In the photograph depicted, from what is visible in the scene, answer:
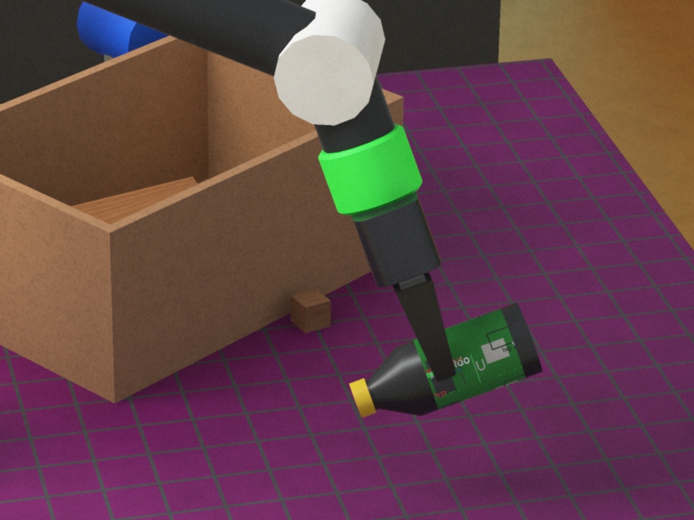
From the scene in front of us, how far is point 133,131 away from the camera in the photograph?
111.80 inches

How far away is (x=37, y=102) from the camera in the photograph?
2.725 m

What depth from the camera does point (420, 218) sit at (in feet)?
7.555

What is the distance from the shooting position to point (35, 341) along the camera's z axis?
102.78 inches

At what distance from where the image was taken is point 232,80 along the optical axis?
2.872m

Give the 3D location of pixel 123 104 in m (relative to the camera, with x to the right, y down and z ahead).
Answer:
(-0.217, -0.151, 2.816)

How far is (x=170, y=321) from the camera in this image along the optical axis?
2.583m

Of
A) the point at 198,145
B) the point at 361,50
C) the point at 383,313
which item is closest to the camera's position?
the point at 361,50

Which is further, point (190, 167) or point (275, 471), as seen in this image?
point (190, 167)

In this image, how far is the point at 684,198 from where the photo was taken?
4.783 metres

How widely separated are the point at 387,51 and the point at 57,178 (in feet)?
2.466

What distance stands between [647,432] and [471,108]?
670mm

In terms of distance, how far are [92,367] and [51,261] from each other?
10.1 centimetres

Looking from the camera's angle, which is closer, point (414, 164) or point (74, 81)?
point (414, 164)

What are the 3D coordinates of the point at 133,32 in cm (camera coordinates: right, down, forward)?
(-21.0, -22.4, 286.1)

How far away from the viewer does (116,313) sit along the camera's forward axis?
2522mm

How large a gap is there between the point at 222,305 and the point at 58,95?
278 millimetres
